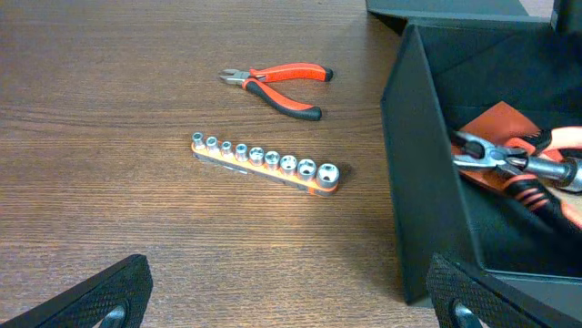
(1) Which is closer: the spot at pixel [372, 313], the socket rail at [264, 163]?
Solution: The spot at pixel [372, 313].
(2) Going by depth from the camera, is the spot at pixel [424, 274] the nearer one relative to the spot at pixel [262, 61]? (yes/no)
Solution: Yes.
(3) Along the viewing direction, how far away is the spot at pixel [13, 240]? In mm, please.
Solution: Approximately 207 mm.
(4) Distance of the spot at pixel [119, 154] from the lens? In mm, please.
Solution: Approximately 249 mm.
